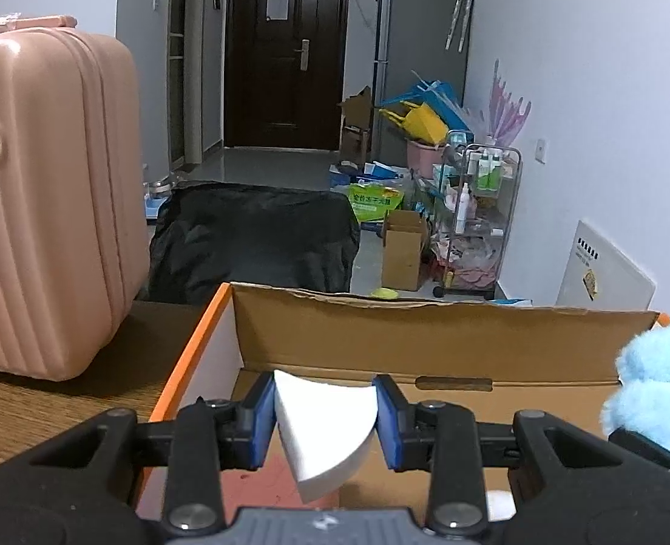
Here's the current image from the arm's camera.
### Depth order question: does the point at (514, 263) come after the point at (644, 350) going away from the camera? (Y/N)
Y

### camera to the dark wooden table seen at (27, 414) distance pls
24.6 cm

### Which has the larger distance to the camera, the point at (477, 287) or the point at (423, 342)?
the point at (477, 287)

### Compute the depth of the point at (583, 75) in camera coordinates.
118.8 cm

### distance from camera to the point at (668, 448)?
12.1 cm

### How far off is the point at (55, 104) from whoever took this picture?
19.8 cm

